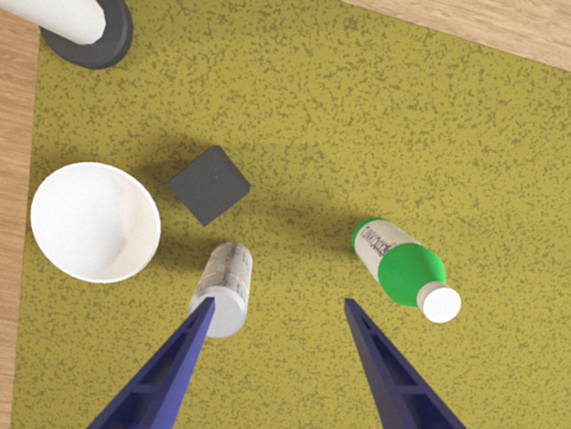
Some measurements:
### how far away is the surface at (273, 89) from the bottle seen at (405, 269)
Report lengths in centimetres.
24.4

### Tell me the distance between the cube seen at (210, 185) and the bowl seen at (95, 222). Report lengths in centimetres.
16.8

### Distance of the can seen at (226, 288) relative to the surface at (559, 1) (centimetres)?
153.6

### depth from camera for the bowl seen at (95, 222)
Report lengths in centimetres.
40.2

